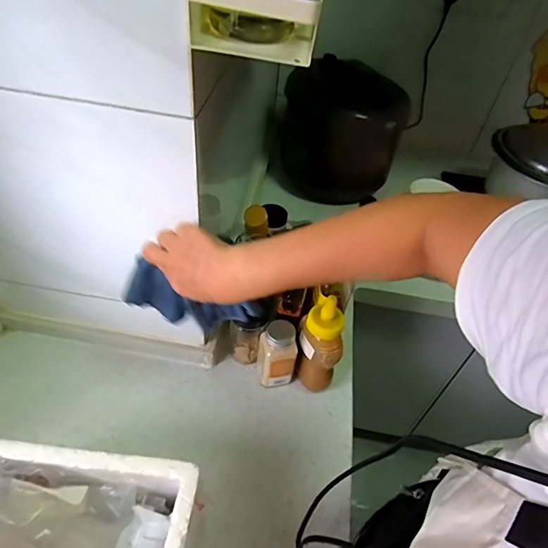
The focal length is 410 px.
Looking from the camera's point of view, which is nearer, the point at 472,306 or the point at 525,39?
the point at 472,306

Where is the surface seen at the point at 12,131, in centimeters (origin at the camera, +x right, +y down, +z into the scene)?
(-27.1, -14.8, 42.9)

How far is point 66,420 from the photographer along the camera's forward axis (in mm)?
584

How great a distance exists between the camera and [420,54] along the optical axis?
1.048 metres

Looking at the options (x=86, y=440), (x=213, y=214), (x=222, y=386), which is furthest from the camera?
(x=213, y=214)

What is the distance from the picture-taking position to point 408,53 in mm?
1071

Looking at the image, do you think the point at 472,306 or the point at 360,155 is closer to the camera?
the point at 472,306

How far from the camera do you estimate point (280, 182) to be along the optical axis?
3.455 feet

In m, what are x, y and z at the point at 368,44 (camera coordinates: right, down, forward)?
(0.254, -0.618, 1.118)

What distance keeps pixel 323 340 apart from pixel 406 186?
2.000ft

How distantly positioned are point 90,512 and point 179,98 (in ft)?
1.344

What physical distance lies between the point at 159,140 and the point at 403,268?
0.269m

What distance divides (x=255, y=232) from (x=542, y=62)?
97.3cm

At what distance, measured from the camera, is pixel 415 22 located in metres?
1.004

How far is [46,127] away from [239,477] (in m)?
0.483

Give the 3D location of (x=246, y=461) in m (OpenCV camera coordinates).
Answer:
(-0.039, 0.260, 0.575)

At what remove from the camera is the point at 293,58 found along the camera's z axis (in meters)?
0.348

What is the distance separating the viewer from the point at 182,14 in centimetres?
32.8

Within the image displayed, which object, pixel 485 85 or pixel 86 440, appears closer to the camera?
pixel 86 440

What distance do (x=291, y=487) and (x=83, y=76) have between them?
0.543 meters

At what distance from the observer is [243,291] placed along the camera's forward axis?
0.424m

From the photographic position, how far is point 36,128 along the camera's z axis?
42.1cm

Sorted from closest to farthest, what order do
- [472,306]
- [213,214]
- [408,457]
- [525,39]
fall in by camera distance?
[472,306] → [213,214] → [525,39] → [408,457]
